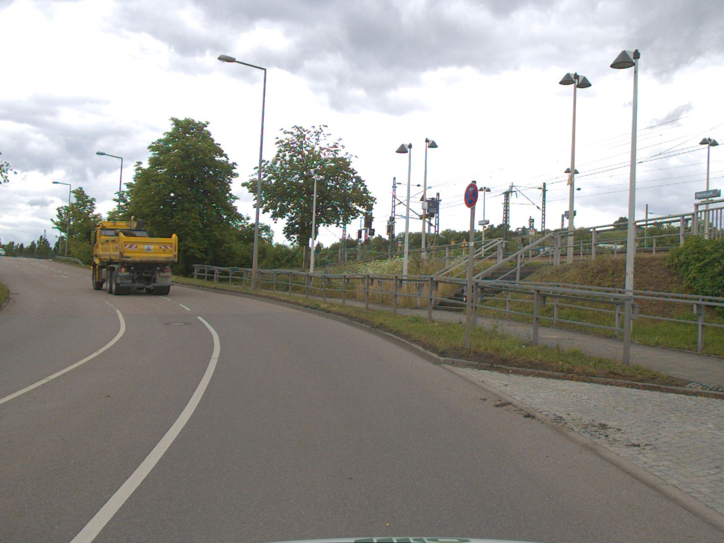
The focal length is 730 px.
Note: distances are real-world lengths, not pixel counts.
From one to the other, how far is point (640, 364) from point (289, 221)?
34089mm

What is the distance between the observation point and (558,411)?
8097 millimetres

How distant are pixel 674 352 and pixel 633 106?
221 inches

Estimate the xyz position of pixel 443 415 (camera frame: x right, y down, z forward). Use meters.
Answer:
(0.89, 1.49, 7.97)

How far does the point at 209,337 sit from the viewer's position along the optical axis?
52.8ft

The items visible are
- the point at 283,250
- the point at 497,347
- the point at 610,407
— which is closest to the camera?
the point at 610,407

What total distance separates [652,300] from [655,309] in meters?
0.22

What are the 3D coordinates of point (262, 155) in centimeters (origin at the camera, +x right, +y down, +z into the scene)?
(-474, -524, 3478)

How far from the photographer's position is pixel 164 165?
180ft

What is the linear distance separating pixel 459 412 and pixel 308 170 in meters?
35.6

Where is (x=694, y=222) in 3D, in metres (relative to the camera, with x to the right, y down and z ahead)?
(8.59, -1.21, 18.74)

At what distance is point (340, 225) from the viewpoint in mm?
44759

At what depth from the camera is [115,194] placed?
6823 cm

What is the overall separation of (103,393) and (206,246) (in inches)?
1776

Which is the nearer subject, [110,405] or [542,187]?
[110,405]

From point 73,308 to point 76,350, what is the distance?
1166cm

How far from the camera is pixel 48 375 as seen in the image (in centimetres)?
1075

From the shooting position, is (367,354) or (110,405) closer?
(110,405)

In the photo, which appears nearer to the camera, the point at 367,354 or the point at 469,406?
the point at 469,406

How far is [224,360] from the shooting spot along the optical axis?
40.4 feet

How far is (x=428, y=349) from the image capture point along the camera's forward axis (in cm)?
1310

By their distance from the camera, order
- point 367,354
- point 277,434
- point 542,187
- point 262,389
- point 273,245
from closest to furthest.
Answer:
point 277,434 < point 262,389 < point 367,354 < point 273,245 < point 542,187

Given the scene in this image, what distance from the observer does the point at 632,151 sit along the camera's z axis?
15998mm
